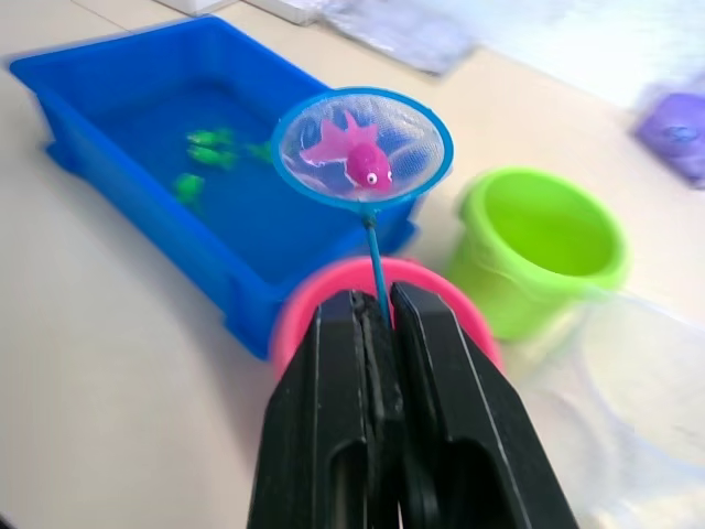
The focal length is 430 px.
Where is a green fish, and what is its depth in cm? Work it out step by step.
Pixel: (204, 154)
Edges: (189, 153), (234, 162)
Size in pixels = √((234 - 189)² + (162 - 153)²) = 46 px
True size ≈ 3.8 cm
Distance from the camera = focal length · true size / size in pixels = 430 · 3.8 / 46 = 35.5 cm
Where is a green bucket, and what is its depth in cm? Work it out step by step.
Pixel: (510, 274)
Edges: (489, 173), (563, 306)
Size in pixels = √((563 - 489)² + (306 - 173)²) = 152 px
True size ≈ 9.8 cm
Distance from the camera = focal length · true size / size in pixels = 430 · 9.8 / 152 = 27.7 cm
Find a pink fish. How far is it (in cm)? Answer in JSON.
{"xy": [350, 146], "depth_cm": 17.6}
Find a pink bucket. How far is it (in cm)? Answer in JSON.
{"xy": [350, 274], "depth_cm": 23.6}
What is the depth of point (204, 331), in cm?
27.3
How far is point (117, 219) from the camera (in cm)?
31.5
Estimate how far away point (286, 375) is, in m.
0.066
